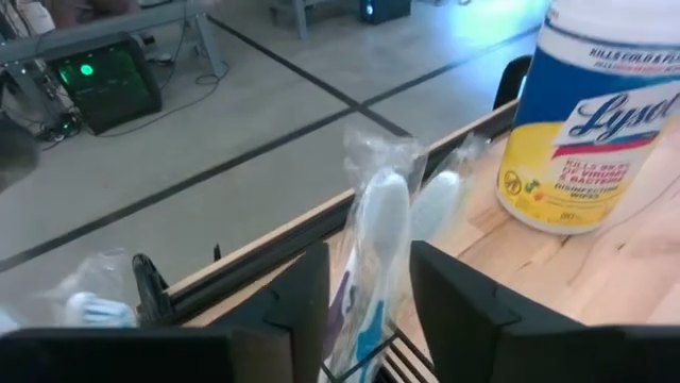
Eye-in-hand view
[request] Answer this for the image: the surface at (91, 171) closer to the camera than the surface at (50, 135)?
[reply] Yes
[request] Along the viewing direction, how far away is the wrapped white toothbrush near (379, 217)? Answer in metres. Use a full sentence.
[reply] The camera sees the wrapped white toothbrush near (379, 217) at a depth of 0.14 meters.
[request] From the viewpoint of this shot, is the surface at (510, 17) under 2 meters away?
[reply] No
[request] Is the surface at (446, 147) nearer the camera than the surface at (50, 219), or is it the reverse? Use a full sentence.
[reply] Depth-wise, of the surface at (446, 147) and the surface at (50, 219), the nearer is the surface at (446, 147).
[request] Which of these two is further from the camera: the surface at (74, 60), the surface at (527, 18)? Use a full sentence.
[reply] Measured from the camera, the farther of the surface at (74, 60) and the surface at (527, 18) is the surface at (527, 18).
[request] Roughly how far is the wrapped white toothbrush near (379, 217) from the surface at (50, 135) in the actual scene? Answer in metres. Use a full sentence.
[reply] Between the wrapped white toothbrush near (379, 217) and the surface at (50, 135), the distance is 2.96 meters.
[request] How distant is the surface at (510, 17) from the surface at (74, 60)? Answer in metres. Reply in plain English.
[reply] Straight-line distance, the surface at (74, 60) to the surface at (510, 17): 3.65 meters.
